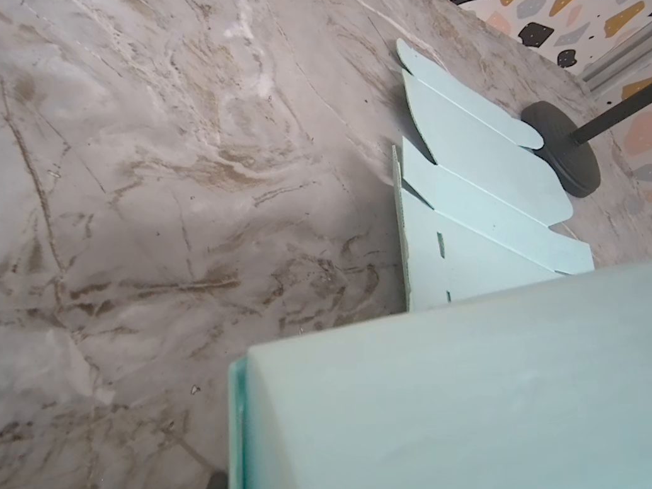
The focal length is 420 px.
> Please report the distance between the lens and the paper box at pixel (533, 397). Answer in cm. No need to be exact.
Maybe 8 cm.
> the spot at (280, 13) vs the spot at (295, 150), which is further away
That's the spot at (280, 13).
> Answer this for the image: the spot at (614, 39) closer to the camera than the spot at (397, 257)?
No
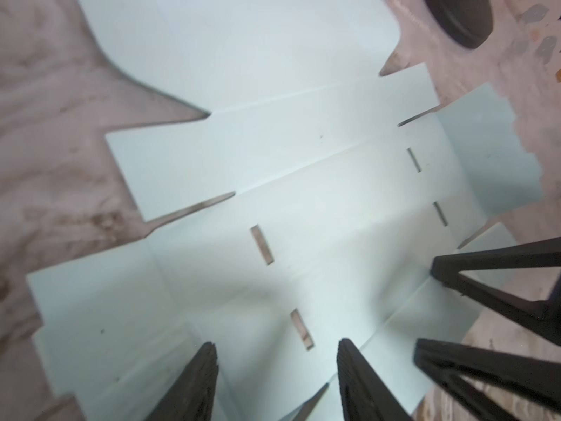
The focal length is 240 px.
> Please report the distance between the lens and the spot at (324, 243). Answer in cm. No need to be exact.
Maybe 14 cm.
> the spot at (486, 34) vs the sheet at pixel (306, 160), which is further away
That's the spot at (486, 34).
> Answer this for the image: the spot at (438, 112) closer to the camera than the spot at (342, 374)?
No
